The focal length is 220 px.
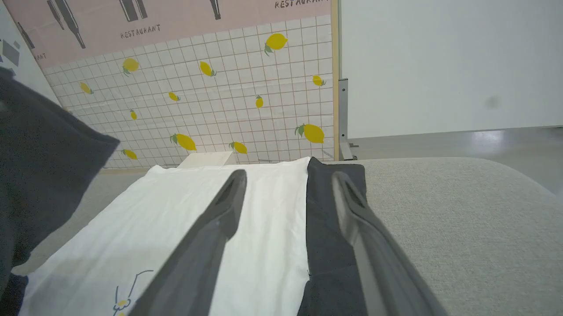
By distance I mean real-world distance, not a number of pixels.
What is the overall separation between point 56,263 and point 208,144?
767mm

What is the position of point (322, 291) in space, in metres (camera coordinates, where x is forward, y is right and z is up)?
(0.198, 0.038, -0.124)

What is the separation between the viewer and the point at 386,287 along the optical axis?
6.0 centimetres

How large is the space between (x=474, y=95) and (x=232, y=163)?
1094 mm

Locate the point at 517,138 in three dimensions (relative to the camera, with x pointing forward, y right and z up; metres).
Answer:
(1.010, 1.147, 0.093)

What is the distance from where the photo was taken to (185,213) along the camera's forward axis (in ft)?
1.10

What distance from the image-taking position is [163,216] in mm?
335

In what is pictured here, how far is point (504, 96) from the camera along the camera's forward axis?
34.84 inches

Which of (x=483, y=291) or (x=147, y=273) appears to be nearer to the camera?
(x=483, y=291)

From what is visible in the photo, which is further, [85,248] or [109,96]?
[109,96]

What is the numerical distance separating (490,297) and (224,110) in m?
0.91

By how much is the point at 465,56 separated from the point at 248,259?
1.09 m

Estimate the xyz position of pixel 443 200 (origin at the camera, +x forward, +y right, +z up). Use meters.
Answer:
(0.296, 0.224, -0.060)

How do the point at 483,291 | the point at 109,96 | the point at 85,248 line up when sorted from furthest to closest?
1. the point at 109,96
2. the point at 85,248
3. the point at 483,291

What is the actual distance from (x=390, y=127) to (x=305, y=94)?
0.48m

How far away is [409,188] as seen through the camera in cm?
32.5

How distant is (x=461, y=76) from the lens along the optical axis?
87.3cm

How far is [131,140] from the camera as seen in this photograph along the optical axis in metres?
1.07

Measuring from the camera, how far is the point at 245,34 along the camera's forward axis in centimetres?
75.7

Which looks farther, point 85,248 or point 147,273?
point 85,248

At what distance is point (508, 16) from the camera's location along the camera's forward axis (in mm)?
744

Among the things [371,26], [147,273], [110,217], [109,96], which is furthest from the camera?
[109,96]

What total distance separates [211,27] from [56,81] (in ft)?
2.67
